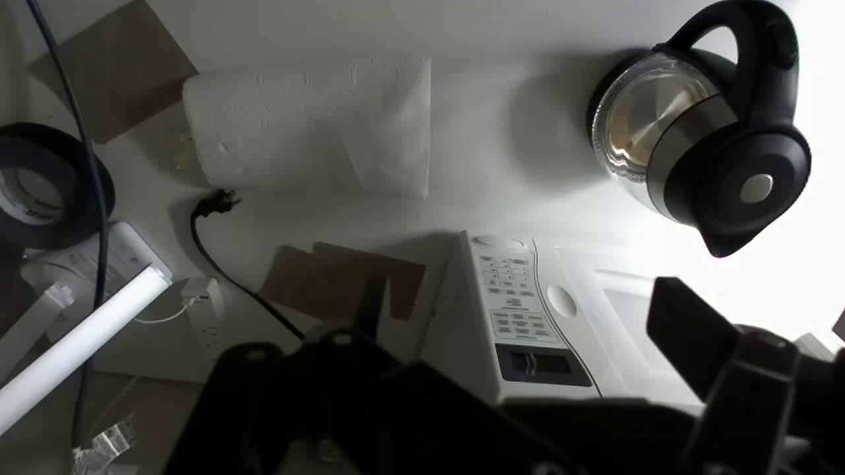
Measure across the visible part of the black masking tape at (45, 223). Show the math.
True span ~ 15.3 cm
Edge pixels: (50, 127), (50, 249)
Apparent span = 249 - 127 = 122 px
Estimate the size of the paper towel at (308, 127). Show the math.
True span ~ 27.5 cm
Edge pixels: (191, 127), (429, 127)
Apparent span = 429 - 191 = 238 px
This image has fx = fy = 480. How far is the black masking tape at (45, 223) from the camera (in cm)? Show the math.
Depth = focal length * true span / apparent span = 480 * 15.3 / 122 = 60.2 cm
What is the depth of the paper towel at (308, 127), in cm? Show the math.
Depth = focal length * true span / apparent span = 480 * 27.5 / 238 = 55.5 cm
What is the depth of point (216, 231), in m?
0.664
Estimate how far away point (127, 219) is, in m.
0.652
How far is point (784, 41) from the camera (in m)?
0.380
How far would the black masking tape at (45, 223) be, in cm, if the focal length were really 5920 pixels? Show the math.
Depth = focal length * true span / apparent span = 5920 * 15.3 / 122 = 742.4 cm
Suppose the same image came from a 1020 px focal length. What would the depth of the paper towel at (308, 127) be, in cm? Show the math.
Depth = focal length * true span / apparent span = 1020 * 27.5 / 238 = 117.9 cm
